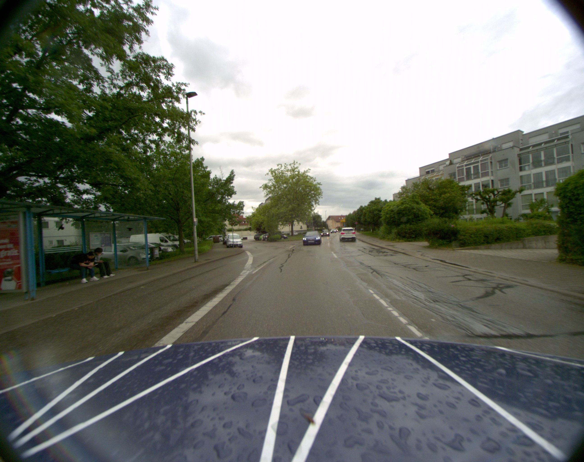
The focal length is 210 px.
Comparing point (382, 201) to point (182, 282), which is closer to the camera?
point (182, 282)

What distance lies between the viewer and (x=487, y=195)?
88.1ft

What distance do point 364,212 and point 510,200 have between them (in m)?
16.9

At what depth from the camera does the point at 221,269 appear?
970 cm

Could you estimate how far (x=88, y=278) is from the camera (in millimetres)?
7103

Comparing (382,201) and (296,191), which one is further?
(296,191)

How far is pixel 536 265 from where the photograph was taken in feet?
22.5

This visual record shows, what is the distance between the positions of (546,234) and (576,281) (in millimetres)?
13235

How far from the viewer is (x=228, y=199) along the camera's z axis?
53.6 ft

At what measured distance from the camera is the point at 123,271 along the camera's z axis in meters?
9.85

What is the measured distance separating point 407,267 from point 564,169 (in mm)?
37075

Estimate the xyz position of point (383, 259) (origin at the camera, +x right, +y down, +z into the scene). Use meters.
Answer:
(4.65, 1.33, 10.59)

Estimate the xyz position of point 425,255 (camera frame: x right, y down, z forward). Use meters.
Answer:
(7.10, 1.21, 10.95)

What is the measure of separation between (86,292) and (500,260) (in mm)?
14492

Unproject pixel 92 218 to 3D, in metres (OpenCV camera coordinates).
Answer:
(-7.68, -0.54, 7.83)

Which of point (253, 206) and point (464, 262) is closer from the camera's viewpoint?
point (464, 262)

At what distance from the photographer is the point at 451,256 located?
10.0 meters

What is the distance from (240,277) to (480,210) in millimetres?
39237

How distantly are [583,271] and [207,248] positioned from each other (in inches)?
888

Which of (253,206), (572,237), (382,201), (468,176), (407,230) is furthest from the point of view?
(253,206)

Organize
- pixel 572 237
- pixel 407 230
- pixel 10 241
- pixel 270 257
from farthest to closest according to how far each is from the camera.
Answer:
1. pixel 407 230
2. pixel 270 257
3. pixel 572 237
4. pixel 10 241

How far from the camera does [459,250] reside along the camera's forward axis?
11.4 meters

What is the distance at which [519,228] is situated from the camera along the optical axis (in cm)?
1304
